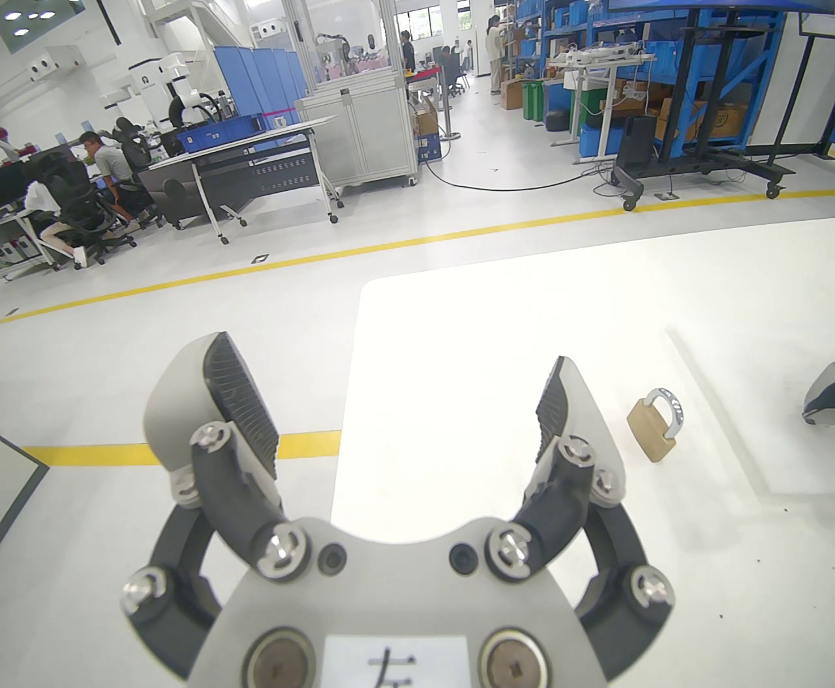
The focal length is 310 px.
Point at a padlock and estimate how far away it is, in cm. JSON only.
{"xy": [655, 428], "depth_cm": 24.8}
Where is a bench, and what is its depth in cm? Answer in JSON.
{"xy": [490, 326], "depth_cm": 40.3}
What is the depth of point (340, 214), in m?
2.720
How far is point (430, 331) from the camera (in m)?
0.414
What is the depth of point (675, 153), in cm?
212.8
